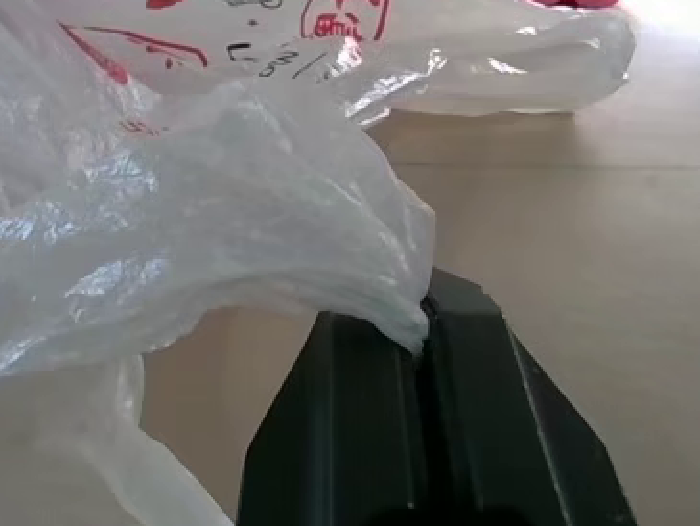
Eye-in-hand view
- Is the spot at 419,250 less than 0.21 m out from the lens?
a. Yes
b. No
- a
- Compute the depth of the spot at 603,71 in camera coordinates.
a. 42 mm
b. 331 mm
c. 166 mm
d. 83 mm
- b
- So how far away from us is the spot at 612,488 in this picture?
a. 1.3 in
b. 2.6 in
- b
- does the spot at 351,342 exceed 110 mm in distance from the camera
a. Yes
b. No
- b
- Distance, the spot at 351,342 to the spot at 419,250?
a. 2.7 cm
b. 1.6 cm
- b
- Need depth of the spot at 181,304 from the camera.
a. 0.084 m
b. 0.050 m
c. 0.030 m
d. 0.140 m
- a
